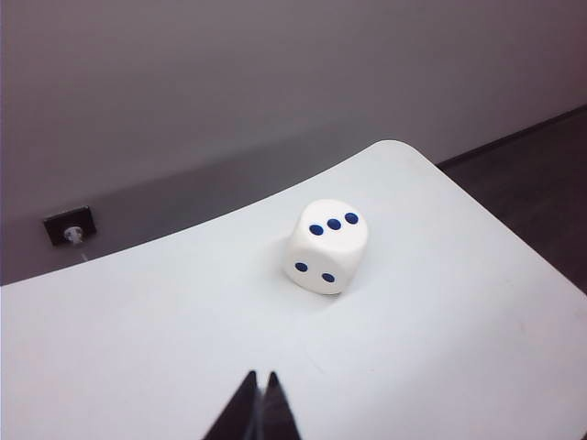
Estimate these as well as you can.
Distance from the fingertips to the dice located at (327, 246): 0.35 metres.
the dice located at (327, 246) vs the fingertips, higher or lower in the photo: Higher.
